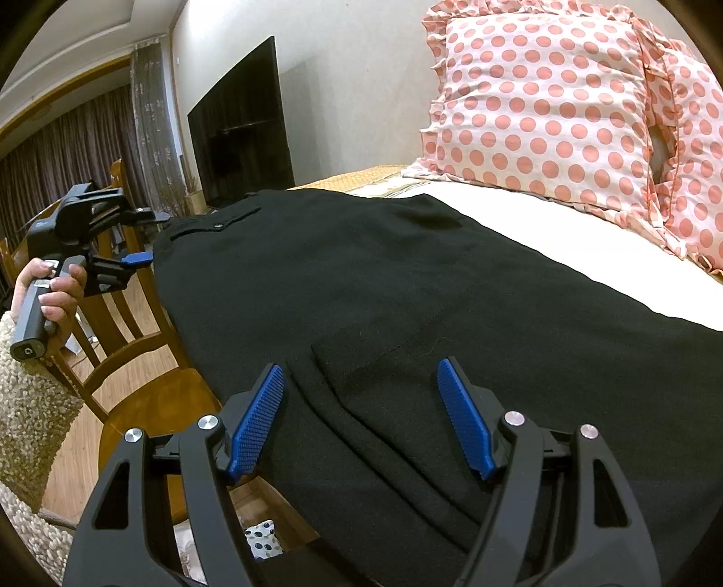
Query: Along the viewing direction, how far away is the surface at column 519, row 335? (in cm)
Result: Roughly 13.1cm.
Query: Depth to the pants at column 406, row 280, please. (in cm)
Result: Roughly 18.2cm.
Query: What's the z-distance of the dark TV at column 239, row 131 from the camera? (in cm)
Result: Roughly 89.3cm.
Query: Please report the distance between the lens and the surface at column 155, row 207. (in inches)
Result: Roughly 89.3in.
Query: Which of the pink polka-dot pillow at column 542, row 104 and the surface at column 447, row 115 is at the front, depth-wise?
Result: The pink polka-dot pillow at column 542, row 104.
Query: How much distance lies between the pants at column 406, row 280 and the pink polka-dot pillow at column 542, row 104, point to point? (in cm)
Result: Roughly 40.5cm.
